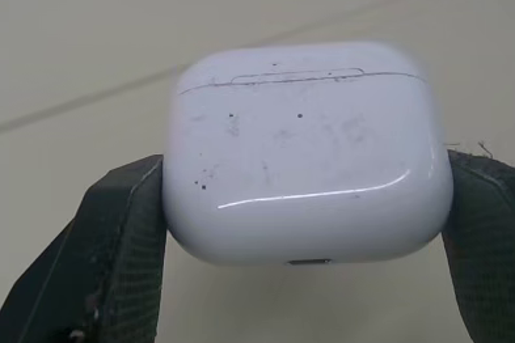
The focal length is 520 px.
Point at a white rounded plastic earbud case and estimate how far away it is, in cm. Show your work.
Location: (307, 153)
Opposite edges: (164, 158), (445, 149)
Size in the image = √((445 - 164)² + (158 - 149)²) = 281 px
True size ≈ 4.8 cm
Distance = focal length · true size / size in the image = 520 · 4.8 / 281 = 8.9 cm
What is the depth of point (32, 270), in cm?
6.4
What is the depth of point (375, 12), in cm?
28.2
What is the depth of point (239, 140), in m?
0.088
